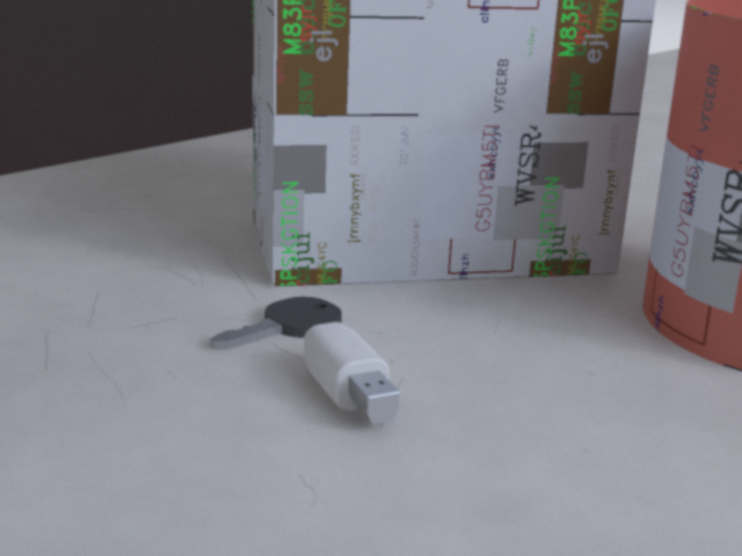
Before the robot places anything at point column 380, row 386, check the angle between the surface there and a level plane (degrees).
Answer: 0
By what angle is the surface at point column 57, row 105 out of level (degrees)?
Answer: 90
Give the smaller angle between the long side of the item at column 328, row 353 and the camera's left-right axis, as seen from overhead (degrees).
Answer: 66
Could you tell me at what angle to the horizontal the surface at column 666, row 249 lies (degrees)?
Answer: 90
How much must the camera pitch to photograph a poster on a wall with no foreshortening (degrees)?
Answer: 21
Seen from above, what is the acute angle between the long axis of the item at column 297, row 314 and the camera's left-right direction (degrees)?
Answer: 41
